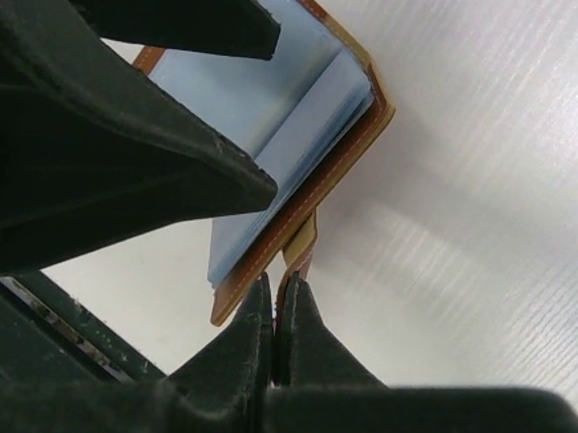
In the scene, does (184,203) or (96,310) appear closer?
(184,203)

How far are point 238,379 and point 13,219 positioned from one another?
65mm

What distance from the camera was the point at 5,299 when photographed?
0.325m

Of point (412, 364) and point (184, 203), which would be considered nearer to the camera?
point (184, 203)

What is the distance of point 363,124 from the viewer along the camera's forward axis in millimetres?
161

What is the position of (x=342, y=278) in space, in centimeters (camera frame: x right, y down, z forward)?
(2.5, 2.9, 24.2)

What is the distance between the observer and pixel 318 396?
3.4 cm

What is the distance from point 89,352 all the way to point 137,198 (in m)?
0.210

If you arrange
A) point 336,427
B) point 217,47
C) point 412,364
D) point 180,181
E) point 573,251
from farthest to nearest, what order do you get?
1. point 412,364
2. point 573,251
3. point 217,47
4. point 180,181
5. point 336,427

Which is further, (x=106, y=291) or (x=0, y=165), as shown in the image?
(x=106, y=291)

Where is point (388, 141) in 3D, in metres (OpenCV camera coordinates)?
(0.043, -0.032, 0.222)

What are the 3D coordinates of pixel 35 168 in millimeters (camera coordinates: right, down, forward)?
(-55, -11, 115)

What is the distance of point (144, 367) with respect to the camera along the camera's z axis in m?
0.296

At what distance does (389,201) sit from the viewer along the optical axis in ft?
0.744

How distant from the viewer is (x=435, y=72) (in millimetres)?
210

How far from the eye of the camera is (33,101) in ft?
0.322

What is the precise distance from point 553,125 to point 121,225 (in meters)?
0.163

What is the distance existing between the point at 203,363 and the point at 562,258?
0.564 feet

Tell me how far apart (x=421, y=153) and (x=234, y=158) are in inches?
4.35

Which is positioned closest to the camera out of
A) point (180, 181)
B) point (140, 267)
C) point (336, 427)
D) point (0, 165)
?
point (336, 427)

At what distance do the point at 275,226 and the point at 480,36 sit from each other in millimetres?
111

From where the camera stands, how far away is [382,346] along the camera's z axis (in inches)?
9.49

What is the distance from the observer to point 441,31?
20.7cm
